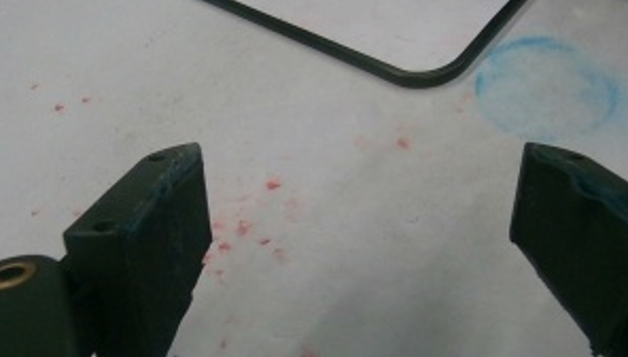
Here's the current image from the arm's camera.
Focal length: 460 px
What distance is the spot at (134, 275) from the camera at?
about 0.076 m
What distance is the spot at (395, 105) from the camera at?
about 0.165 m
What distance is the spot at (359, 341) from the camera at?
about 0.120 m
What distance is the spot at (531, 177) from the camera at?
about 0.095 m
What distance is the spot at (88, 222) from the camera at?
about 0.078 m
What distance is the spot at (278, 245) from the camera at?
about 0.142 m
